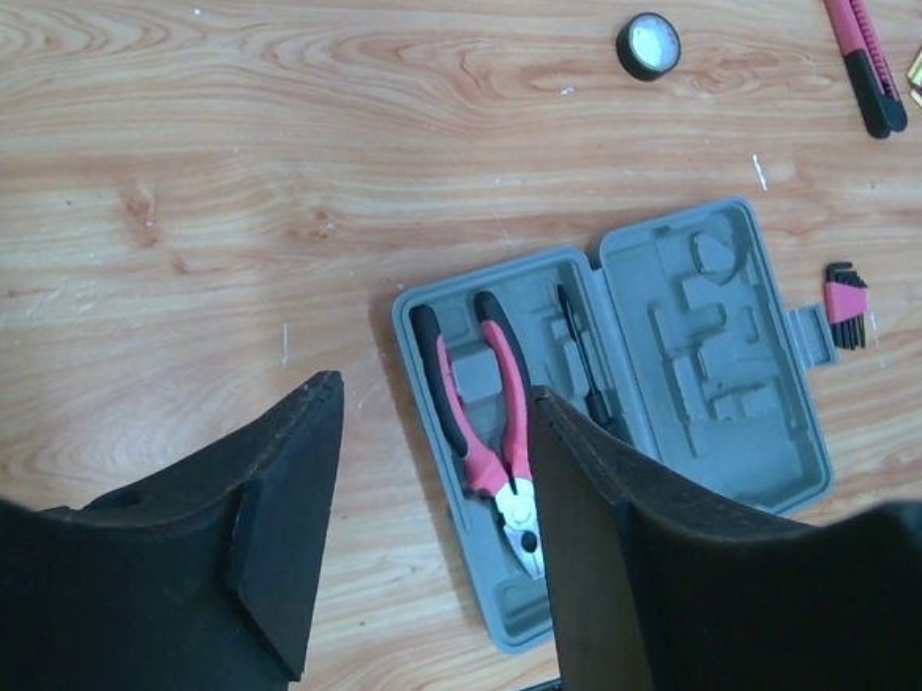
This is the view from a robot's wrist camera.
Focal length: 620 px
Increasing the gripper's distance from the tool case near 698,352 requires a lateral move to the left.
Carrying the tool case near 698,352 to the pliers near 512,489 means a horizontal move to the left in the frame.
Vertical direction of the tool case near 698,352 from the pliers near 512,489 in the frame: up
